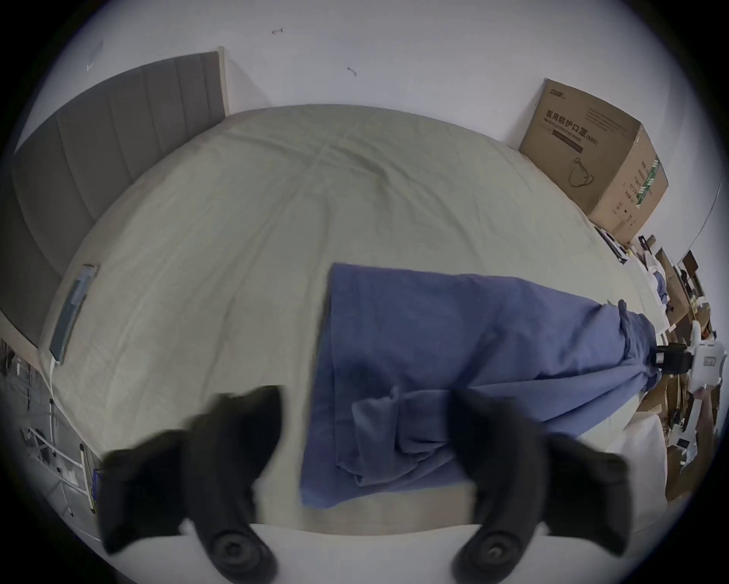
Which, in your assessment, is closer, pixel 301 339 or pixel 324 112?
pixel 301 339

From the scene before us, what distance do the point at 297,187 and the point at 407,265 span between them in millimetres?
182

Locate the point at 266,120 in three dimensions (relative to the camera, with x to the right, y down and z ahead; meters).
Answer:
(-0.310, -0.545, 0.491)

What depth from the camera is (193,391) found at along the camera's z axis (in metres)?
0.115

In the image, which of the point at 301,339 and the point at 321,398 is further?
the point at 301,339

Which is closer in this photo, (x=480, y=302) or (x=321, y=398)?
(x=321, y=398)

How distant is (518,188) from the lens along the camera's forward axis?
0.392 m

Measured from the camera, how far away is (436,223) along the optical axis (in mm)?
245

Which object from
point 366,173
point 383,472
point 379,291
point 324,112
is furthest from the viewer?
point 324,112

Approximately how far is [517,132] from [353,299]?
130.7 cm

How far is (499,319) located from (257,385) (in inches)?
7.90

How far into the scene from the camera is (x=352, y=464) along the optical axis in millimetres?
102

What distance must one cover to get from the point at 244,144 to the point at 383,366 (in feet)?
1.681

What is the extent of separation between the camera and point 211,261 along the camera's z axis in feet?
0.586

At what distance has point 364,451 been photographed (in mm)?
103

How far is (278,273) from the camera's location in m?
0.179

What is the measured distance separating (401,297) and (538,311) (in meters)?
0.153

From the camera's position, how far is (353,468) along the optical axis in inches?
3.93

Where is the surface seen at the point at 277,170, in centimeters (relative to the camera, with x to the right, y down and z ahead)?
(-13.6, -19.0, 28.3)

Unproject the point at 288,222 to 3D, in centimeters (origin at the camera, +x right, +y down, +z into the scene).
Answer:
(-8.3, -7.6, 21.6)

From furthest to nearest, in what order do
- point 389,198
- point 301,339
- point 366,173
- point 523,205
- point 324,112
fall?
point 324,112
point 523,205
point 366,173
point 389,198
point 301,339

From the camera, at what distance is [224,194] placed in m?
0.242

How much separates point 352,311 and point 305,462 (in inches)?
4.36
